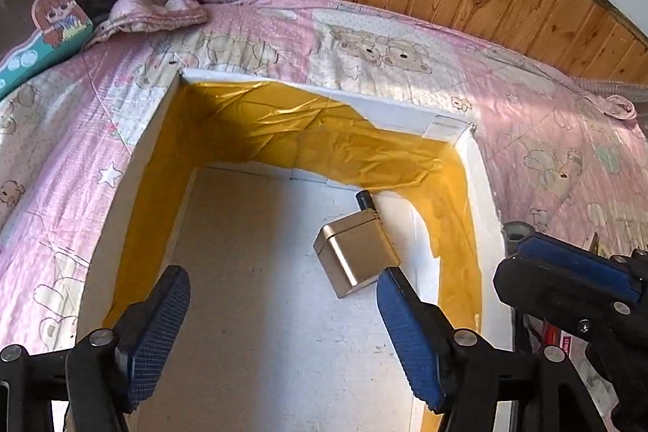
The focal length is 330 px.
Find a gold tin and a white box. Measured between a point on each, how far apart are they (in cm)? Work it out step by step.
Gold tin: at (357, 254), depth ~ 23.8 cm
White box: at (397, 113), depth ~ 22.8 cm
Gap across the image ~ 10.7 cm
Depth gap = 23.8 - 22.8 = 1.0 cm
Total distance = sqrt(gap across the image**2 + depth gap**2) = sqrt(10.7**2 + 1.0**2) = 10.7 cm
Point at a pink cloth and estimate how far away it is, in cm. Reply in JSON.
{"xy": [154, 12], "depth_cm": 38.6}
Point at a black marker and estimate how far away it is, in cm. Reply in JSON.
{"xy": [365, 200], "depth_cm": 30.4}
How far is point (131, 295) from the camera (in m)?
0.193
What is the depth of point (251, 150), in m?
0.286
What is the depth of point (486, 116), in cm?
40.5
